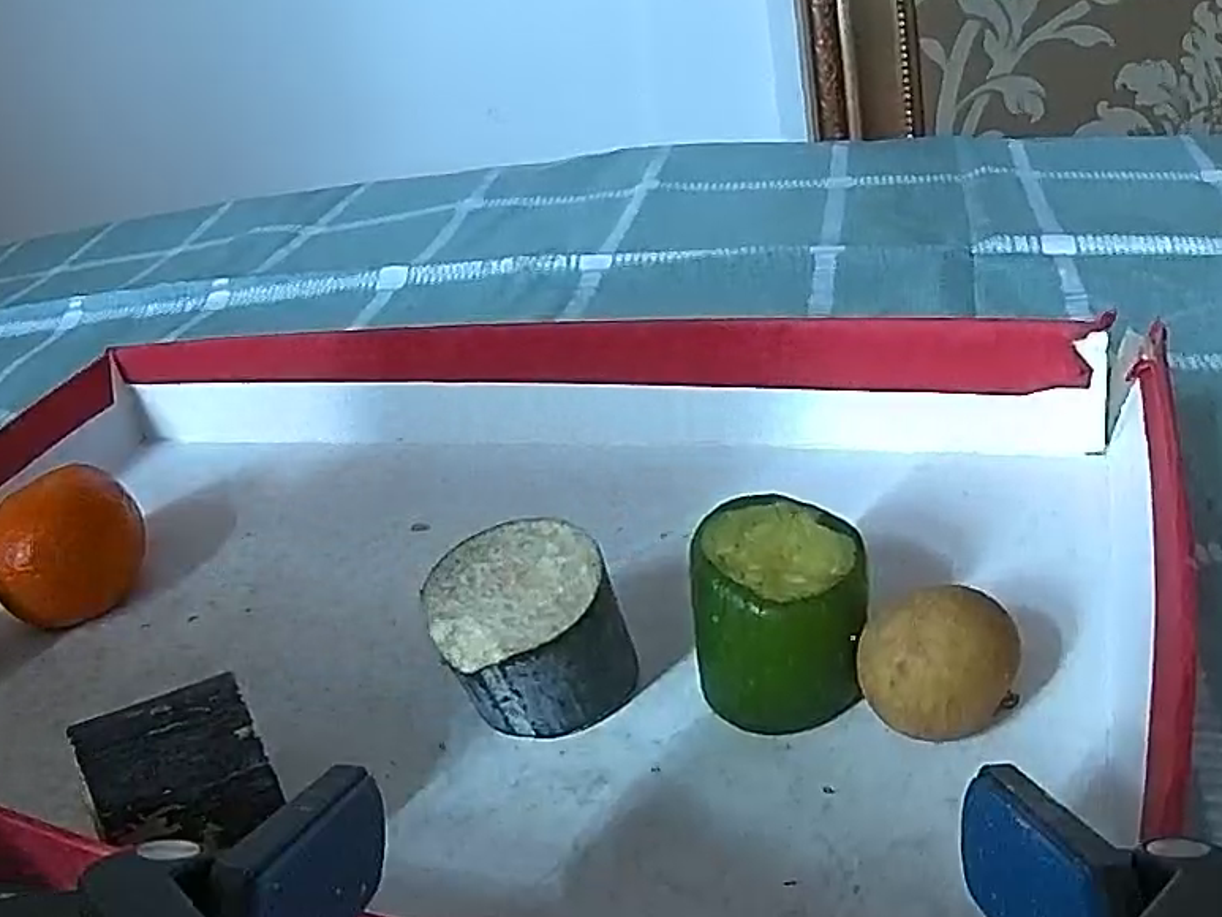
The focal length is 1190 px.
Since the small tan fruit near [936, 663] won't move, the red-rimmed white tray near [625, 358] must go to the right in the image to meet it.
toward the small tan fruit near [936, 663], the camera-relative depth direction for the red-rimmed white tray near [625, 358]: closer
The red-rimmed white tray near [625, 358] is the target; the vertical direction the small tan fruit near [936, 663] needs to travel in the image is up.
